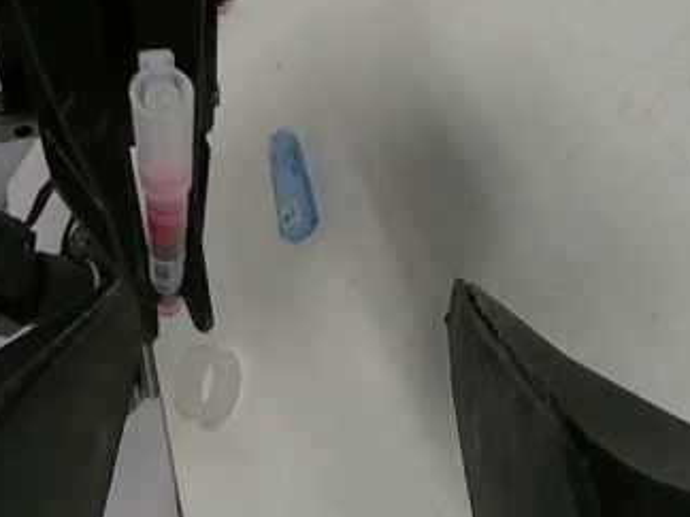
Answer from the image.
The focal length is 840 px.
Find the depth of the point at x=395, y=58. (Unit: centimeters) Approximately 51.2 cm.
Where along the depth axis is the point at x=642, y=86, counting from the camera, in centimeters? 37.8 cm from the camera.
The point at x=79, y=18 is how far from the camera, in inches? The point at x=79, y=18 sits about 8.8 in away.
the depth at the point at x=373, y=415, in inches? I'd estimate 17.9 in.
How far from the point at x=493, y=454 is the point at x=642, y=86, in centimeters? Looks like 30.5 cm.
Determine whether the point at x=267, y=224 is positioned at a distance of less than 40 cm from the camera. Nope
